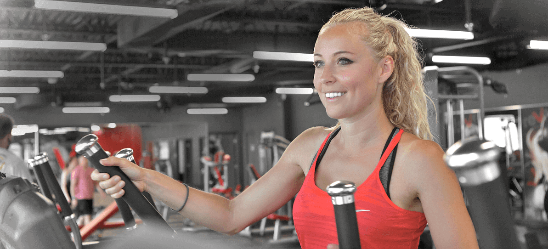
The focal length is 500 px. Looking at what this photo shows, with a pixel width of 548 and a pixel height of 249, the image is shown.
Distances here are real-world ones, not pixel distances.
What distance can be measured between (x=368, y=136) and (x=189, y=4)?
16.0 ft

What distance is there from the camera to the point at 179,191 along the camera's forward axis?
1.43 meters

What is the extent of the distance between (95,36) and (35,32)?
1.85 m

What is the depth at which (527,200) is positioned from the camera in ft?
28.4

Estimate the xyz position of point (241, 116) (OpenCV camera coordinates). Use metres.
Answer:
(-1.29, -0.33, 19.67)

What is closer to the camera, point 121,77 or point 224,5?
point 224,5

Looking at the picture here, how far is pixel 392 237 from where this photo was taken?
1165 millimetres

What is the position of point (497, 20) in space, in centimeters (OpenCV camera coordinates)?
(368, -170, 812)

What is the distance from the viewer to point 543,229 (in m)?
8.13

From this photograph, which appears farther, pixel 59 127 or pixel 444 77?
pixel 59 127

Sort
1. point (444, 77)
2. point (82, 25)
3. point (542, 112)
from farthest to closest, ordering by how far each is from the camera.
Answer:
point (82, 25)
point (542, 112)
point (444, 77)

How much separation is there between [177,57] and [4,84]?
560cm

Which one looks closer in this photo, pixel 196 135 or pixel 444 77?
pixel 444 77

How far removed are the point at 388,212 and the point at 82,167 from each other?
7.75 metres

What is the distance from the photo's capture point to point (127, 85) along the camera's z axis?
13.9m

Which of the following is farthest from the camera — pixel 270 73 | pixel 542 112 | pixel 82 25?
pixel 270 73

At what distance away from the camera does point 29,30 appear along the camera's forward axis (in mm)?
9099

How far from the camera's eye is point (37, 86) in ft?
50.6

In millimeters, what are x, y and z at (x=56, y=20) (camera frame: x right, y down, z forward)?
(-4285, -2046, 9926)

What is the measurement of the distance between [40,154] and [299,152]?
0.80 m

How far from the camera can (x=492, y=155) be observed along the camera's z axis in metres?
0.55

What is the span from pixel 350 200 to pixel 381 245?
23.1 inches

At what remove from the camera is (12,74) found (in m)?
9.78
